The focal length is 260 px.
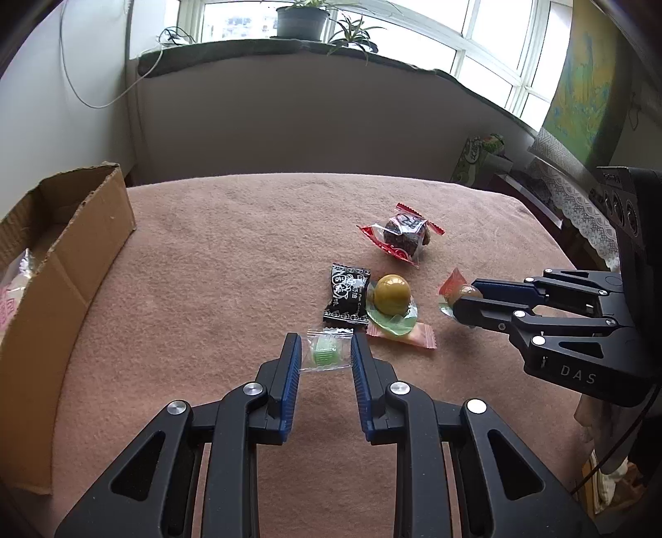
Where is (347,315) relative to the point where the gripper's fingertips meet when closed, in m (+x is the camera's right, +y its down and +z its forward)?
(0.014, -0.010, 0.029)

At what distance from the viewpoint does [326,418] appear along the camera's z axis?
4.59 inches

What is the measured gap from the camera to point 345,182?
0.281 meters

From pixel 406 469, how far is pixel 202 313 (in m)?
0.142

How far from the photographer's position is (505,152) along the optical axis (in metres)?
0.810

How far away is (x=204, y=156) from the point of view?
1.940ft

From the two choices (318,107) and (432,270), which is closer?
(432,270)

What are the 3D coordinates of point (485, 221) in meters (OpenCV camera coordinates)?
(0.216, -0.073, 0.292)

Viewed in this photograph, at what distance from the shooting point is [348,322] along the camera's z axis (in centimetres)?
15.7

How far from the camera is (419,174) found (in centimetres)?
83.2

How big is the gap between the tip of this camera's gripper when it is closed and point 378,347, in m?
0.040

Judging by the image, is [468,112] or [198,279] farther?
[468,112]

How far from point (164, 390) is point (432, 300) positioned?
0.633 feet

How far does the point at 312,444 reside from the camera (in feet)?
0.347

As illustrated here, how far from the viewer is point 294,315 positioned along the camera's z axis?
0.158m

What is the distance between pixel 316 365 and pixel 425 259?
0.479 ft

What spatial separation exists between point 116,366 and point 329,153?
729 millimetres

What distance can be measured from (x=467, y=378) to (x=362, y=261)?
0.119 metres

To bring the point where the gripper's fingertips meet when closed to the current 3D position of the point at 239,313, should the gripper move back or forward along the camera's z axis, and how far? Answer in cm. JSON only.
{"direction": "forward", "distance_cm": 2.1}

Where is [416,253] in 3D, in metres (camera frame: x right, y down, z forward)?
(0.075, -0.018, 0.201)

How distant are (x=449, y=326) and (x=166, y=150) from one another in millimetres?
749

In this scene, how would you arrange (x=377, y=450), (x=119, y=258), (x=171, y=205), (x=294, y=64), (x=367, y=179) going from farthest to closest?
(x=294, y=64)
(x=367, y=179)
(x=171, y=205)
(x=119, y=258)
(x=377, y=450)

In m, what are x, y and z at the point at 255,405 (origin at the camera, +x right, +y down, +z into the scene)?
(-0.023, 0.042, 0.072)

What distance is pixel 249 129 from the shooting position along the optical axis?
0.575 metres

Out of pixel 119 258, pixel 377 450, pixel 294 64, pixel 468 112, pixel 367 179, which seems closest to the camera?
pixel 377 450

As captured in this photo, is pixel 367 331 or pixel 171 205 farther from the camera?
pixel 171 205

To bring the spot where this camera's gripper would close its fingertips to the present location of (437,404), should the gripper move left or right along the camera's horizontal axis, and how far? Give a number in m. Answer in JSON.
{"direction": "right", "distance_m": 0.038}
